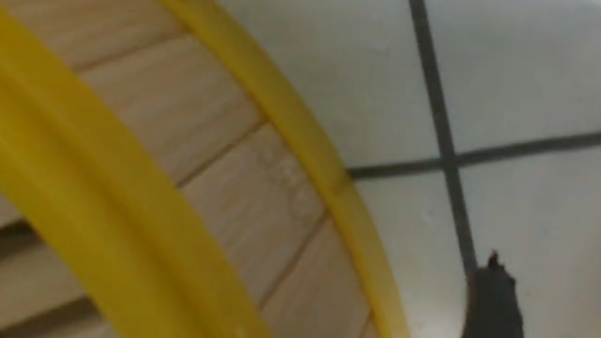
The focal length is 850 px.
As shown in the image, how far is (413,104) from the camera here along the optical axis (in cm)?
14.6

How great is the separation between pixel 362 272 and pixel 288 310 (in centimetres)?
3.0

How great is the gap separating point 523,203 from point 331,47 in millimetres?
43

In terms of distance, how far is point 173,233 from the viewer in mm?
105

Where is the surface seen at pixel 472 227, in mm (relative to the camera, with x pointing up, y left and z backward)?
(-10, -30, -150)

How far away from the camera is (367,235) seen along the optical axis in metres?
0.154

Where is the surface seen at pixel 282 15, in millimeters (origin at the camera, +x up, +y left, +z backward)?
(27, 3, -148)

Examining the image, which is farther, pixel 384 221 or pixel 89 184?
pixel 384 221

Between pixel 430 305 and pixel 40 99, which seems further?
pixel 430 305

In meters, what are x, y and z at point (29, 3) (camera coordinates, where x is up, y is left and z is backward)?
(0.022, 0.035, -0.115)

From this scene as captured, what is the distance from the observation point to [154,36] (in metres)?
0.132

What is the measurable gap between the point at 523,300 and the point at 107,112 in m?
0.082

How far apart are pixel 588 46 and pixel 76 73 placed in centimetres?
7.9

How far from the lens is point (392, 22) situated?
0.470 feet

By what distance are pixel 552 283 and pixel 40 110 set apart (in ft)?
0.302

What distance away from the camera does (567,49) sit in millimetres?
137

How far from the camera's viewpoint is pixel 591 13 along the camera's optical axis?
134mm

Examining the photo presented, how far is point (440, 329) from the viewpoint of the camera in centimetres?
15.7

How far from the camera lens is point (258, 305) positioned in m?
0.117

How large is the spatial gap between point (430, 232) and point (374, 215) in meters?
0.011

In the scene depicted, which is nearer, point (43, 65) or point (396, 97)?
point (43, 65)
